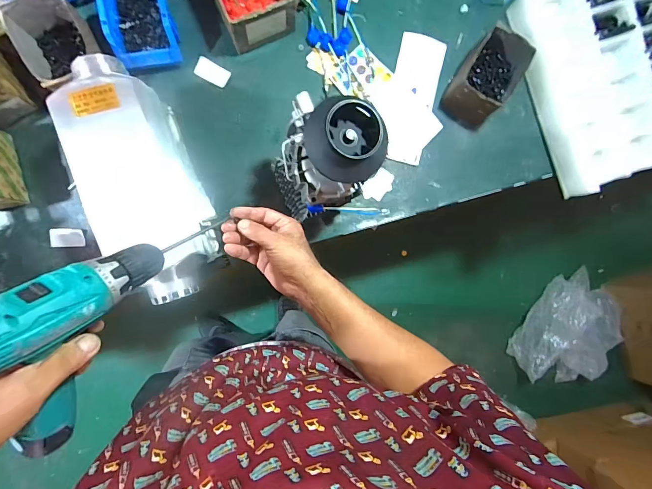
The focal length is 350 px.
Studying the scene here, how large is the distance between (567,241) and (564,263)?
9.7 centimetres

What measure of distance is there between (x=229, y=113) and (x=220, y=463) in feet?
2.183

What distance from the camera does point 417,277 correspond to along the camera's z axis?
1456mm

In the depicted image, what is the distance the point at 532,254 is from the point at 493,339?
423mm

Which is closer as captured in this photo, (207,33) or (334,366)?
(334,366)

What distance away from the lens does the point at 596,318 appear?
151.3cm

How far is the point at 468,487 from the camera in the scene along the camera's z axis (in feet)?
0.674

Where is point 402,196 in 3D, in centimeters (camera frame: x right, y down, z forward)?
(16.8, -10.1, 77.2)

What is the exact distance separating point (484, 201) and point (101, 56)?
4.304 feet

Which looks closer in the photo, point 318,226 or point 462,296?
point 318,226

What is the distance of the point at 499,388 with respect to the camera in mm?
1561

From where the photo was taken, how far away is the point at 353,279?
5.002 feet

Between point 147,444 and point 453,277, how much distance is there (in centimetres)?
154.7

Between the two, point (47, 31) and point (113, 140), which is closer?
point (113, 140)

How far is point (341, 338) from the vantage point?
1.477ft

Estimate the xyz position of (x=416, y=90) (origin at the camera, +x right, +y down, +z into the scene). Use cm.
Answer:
(19.2, -32.2, 76.3)

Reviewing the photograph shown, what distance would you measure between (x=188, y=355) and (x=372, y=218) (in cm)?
51.2

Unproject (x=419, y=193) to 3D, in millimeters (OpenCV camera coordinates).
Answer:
(207, -109, 775)

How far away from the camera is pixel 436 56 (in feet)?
2.522

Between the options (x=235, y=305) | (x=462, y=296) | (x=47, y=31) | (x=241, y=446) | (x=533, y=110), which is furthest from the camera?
(x=462, y=296)

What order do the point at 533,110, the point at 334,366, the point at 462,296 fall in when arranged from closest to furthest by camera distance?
the point at 334,366 < the point at 533,110 < the point at 462,296

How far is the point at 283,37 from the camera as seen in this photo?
0.737 metres

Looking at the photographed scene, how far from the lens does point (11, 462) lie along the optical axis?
3.866 feet
